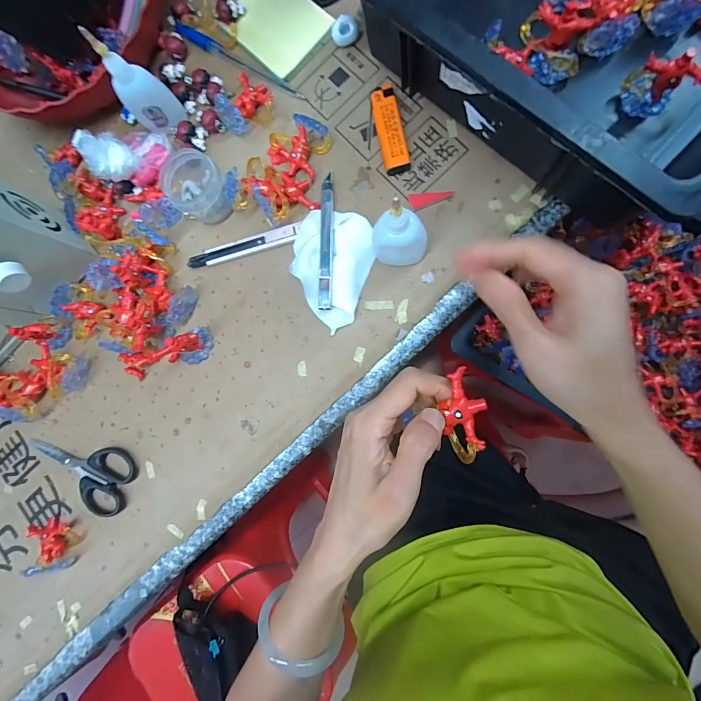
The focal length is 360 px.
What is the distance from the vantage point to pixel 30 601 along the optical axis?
14.68 inches

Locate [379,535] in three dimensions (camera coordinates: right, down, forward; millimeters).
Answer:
(17, 109, 208)

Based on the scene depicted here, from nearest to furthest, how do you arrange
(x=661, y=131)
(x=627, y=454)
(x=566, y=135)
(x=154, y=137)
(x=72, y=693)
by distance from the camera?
(x=627, y=454), (x=566, y=135), (x=661, y=131), (x=154, y=137), (x=72, y=693)

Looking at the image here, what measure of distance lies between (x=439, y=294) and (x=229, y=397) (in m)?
0.223

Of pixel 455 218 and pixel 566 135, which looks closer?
pixel 566 135

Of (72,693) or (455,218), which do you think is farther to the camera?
(72,693)

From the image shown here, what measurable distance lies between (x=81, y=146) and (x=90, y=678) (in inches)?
61.98

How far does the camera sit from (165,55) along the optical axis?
14.82 inches

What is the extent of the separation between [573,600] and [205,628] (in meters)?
0.533

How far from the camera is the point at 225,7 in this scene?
1.168 ft

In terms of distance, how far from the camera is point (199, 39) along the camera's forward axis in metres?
0.376

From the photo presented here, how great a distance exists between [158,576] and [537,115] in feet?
1.677

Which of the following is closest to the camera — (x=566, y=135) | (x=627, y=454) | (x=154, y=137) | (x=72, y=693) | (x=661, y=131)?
(x=627, y=454)

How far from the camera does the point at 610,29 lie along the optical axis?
28.1 cm

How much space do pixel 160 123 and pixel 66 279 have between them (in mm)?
190

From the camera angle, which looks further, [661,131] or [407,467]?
[661,131]

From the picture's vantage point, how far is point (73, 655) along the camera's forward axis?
37.2cm

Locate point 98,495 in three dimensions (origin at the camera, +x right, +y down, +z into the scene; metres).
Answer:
(-0.259, 0.149, 0.365)

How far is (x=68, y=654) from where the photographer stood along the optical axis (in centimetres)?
37.2

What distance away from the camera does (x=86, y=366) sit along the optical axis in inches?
14.57

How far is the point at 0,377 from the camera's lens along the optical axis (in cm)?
38.4

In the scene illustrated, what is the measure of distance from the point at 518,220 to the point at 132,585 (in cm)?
51.5

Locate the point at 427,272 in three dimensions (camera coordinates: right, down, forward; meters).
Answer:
(0.070, -0.071, 0.323)
